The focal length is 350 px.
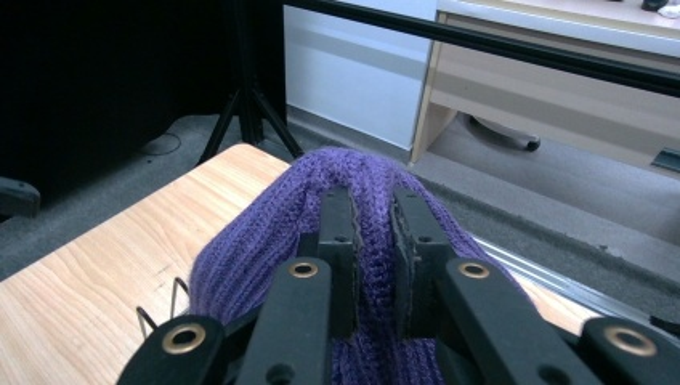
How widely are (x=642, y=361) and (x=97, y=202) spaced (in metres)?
1.762

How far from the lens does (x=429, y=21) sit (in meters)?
0.975

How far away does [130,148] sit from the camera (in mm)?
1596

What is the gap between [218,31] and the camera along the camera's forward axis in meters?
1.690

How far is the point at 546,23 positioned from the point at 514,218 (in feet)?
2.336

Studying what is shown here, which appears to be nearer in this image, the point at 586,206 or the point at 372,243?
the point at 372,243

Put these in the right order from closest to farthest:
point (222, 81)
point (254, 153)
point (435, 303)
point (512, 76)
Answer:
1. point (435, 303)
2. point (254, 153)
3. point (512, 76)
4. point (222, 81)

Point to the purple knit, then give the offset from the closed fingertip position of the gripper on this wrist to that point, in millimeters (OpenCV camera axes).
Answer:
[263,241], offset (-35, 10, 6)

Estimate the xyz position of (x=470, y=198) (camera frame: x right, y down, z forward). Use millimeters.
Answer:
(556, 25, 1475)

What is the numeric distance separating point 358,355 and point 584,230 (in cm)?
157.7

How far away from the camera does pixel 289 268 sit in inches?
2.76

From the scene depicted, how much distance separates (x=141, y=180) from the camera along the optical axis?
1.566m

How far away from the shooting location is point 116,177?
1.578m

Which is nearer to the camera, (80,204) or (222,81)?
(80,204)

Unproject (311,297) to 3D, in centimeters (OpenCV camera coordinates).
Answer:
(-0.5, 1.9, 6.2)

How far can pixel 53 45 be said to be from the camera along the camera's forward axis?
1180 millimetres

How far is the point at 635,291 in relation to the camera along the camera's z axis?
46.10 inches

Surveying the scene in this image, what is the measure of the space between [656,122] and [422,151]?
0.843 metres
